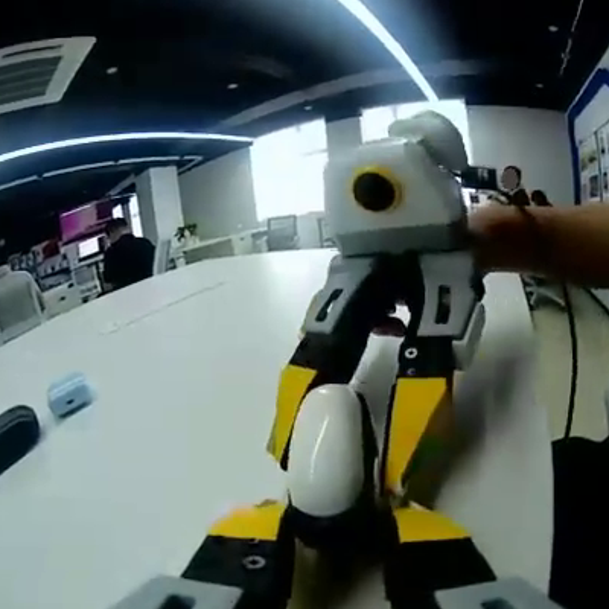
How wide does the shut white earbud case located at (328, 445) measure? [centimetres] Answer in JSON. -> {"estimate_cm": 2.4}
distance from the shut white earbud case located at (328, 445) to the white table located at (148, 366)? [centimetres] Answer in JSON. -> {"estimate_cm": 27.1}
Let me know the depth of the shut white earbud case located at (328, 445). [centimetres] Answer in JSON. -> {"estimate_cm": 9.8}
Could you estimate how far the light blue case located at (69, 395) is from the camera? [centimetres] Answer in JSON. -> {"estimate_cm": 21.1}
